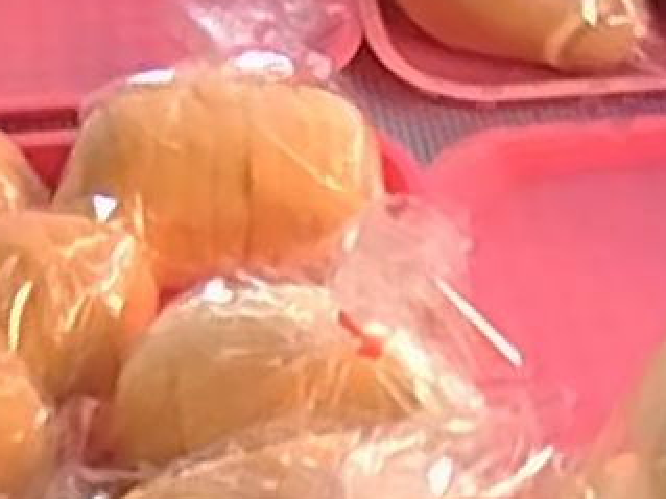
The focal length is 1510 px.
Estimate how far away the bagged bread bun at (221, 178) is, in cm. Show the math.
Endpoints: (60, 180), (384, 178)
Physical span ≈ 12.7 cm
Span in the image = √((384 - 60)² + (180 - 178)²) = 324 px
Distance = focal length · physical span / span in the image = 1510 · 12.7 / 324 = 59.2 cm
